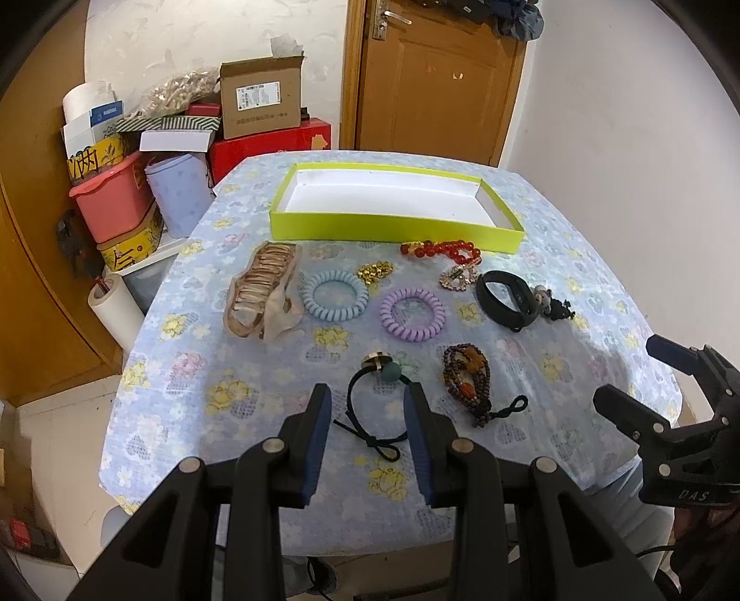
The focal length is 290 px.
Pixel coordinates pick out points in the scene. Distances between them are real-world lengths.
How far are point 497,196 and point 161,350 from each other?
0.424 meters

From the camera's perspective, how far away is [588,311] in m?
0.252

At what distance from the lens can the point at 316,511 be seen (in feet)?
0.418

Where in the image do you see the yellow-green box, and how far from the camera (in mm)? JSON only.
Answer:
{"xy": [393, 227], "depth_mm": 279}

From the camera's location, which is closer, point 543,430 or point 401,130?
point 543,430

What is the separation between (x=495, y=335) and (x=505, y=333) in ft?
0.039

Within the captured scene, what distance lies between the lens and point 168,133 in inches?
19.38

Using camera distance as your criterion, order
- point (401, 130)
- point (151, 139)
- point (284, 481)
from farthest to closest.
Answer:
point (401, 130) → point (151, 139) → point (284, 481)

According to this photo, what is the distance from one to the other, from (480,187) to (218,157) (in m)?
0.747

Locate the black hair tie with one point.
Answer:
(377, 407)

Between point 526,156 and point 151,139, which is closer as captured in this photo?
point 151,139

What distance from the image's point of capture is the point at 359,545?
0.379 ft

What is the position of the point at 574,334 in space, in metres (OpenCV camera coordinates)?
(0.207, 0.017, 0.227)

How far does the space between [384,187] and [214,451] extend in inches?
14.84

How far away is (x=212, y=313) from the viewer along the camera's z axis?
21.3 cm

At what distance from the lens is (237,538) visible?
0.139 feet

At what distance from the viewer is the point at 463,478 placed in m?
0.066

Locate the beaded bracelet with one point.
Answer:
(467,375)

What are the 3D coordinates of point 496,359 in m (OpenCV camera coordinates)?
(0.101, 0.033, 0.203)

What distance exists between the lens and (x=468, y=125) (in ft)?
3.498
